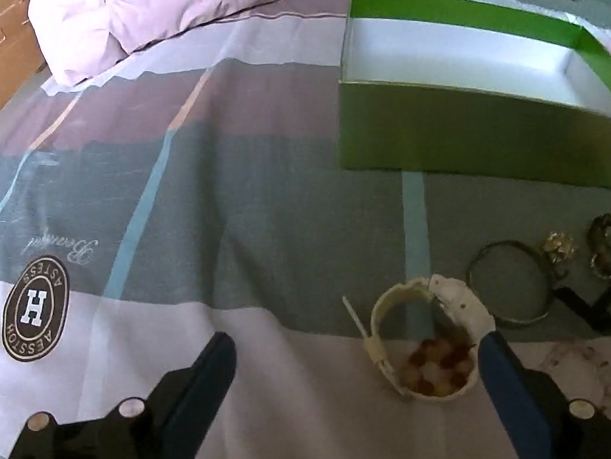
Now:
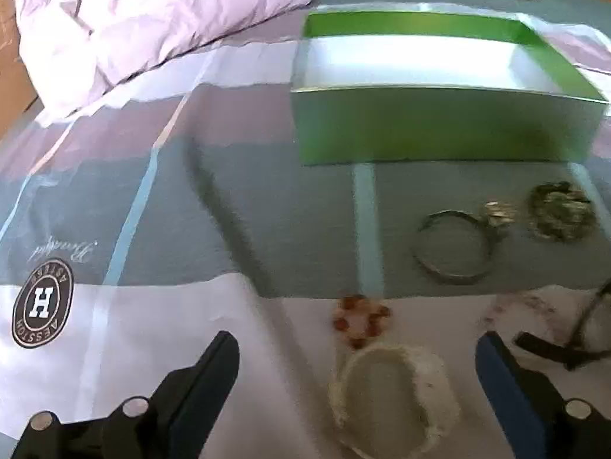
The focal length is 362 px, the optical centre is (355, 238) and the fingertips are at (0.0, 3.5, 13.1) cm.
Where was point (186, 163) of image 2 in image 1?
[205, 153]
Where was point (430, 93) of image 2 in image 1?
[488, 100]
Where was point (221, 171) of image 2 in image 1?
[245, 167]
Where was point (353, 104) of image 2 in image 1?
[404, 103]
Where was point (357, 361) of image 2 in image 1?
[398, 414]
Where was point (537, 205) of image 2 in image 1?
[596, 239]
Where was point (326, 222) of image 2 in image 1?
[369, 242]
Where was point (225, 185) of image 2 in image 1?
[249, 185]
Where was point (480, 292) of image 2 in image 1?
[536, 339]
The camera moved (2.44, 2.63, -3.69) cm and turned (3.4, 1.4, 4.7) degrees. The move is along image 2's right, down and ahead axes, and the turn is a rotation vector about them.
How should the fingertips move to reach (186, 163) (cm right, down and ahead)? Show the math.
Same point in image 1: (205, 153)
Lens distortion: too large to triangulate
Depth ≈ 29.4 cm
Right of the camera ≈ -15.2 cm
Down from the camera ≈ -6.7 cm
From the fingertips = (right, down, depth) - fingertips = (-15.2, -6.7, 29.4) - (0.0, 3.5, 13.1) = (-15.2, -10.2, 16.3) cm
Between the fingers? no
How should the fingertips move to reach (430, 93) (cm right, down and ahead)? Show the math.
Same point in image 1: (488, 100)
Lens distortion: too large to triangulate
Depth ≈ 24.2 cm
Right of the camera ≈ 5.4 cm
Down from the camera ≈ -10.4 cm
From the fingertips = (right, down, depth) - fingertips = (5.4, -10.4, 24.2) - (0.0, 3.5, 13.1) = (5.4, -13.9, 11.1) cm
Between the fingers? no
